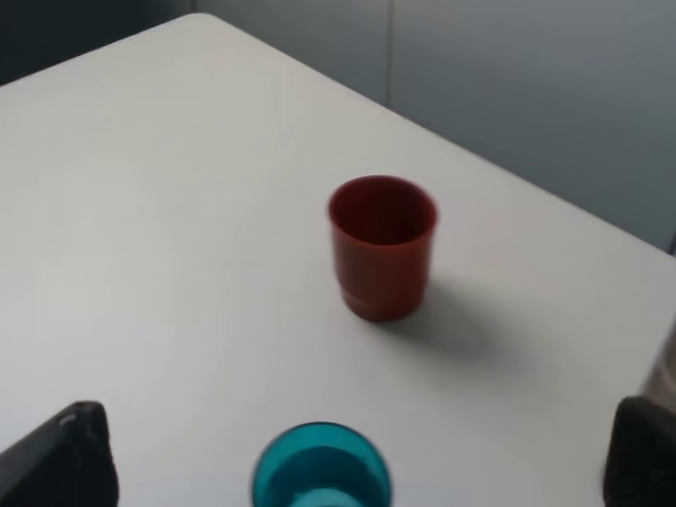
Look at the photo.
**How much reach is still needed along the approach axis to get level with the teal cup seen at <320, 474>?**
0.19 metres

